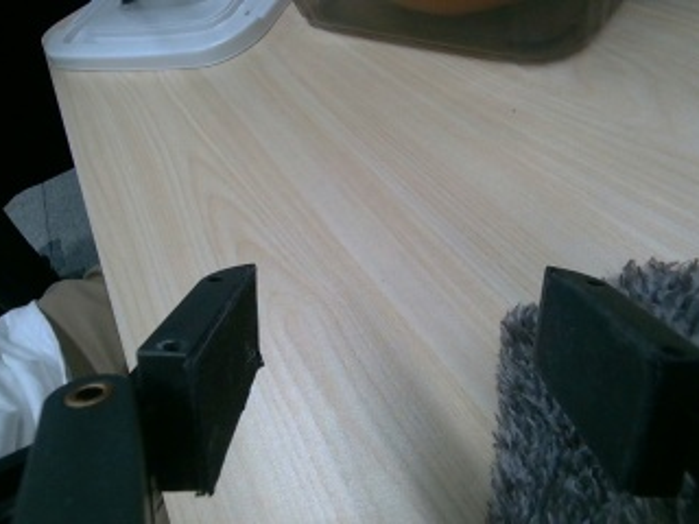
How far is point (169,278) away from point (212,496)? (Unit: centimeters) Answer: 10.5
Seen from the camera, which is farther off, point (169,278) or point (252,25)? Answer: point (252,25)
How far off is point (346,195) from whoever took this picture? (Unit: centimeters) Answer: 21.9
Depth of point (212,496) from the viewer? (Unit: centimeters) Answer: 15.9
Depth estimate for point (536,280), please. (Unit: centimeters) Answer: 16.6
